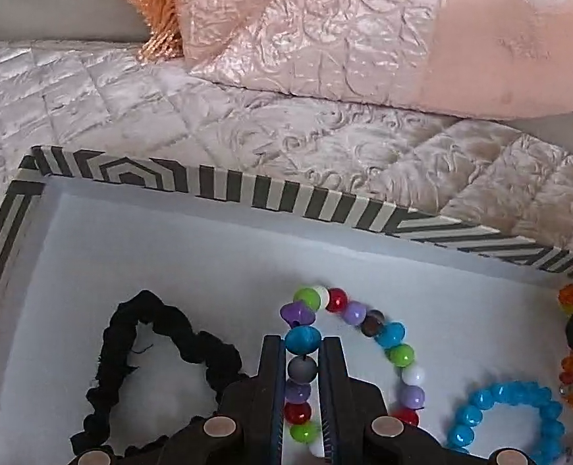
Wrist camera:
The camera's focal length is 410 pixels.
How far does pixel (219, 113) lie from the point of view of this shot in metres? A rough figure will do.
0.21 m.
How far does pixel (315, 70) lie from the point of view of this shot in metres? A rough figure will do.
0.20 m.
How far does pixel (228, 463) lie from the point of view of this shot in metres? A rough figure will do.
0.07 m.
